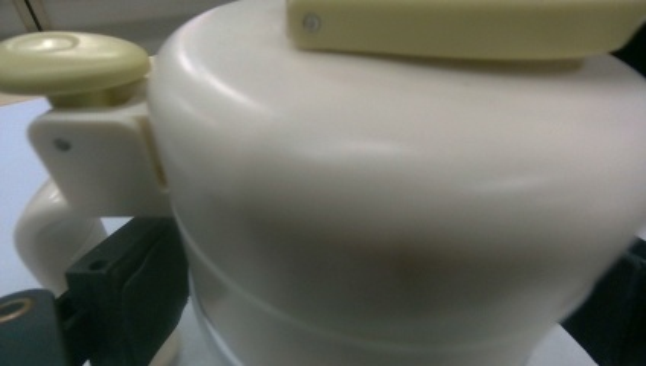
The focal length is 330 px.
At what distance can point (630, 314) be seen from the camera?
57mm

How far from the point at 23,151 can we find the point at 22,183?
34 millimetres

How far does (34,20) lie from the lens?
1.04 meters

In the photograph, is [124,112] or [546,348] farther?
[546,348]

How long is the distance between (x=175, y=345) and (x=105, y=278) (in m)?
0.08

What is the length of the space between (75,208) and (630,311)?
9.5cm

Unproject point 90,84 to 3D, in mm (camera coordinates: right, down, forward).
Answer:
(-33, -14, 46)

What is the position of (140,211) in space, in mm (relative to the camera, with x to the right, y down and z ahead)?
(-29, 4, 52)

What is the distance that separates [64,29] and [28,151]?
1241 millimetres

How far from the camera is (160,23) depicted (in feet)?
4.26

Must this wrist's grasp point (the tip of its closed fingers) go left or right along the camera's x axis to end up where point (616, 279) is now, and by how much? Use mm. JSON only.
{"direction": "right", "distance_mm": 45}

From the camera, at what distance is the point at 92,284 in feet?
0.18

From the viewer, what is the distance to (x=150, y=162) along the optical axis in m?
0.05

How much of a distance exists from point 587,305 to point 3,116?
331mm

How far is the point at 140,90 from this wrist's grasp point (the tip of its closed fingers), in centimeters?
7.8

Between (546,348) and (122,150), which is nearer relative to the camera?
(122,150)

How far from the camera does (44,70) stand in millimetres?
45

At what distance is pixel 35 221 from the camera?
6.0cm

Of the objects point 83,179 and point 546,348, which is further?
point 546,348

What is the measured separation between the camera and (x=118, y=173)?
0.05 meters

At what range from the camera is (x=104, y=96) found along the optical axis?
48mm

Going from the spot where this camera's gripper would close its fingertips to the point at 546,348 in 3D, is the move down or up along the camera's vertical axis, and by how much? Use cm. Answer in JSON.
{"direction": "down", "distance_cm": 5.9}

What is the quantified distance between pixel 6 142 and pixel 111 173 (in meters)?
0.23

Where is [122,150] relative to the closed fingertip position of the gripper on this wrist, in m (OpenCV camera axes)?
(-0.039, -0.012, -0.065)

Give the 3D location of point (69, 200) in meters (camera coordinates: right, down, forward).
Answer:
(-0.042, 0.003, 0.054)
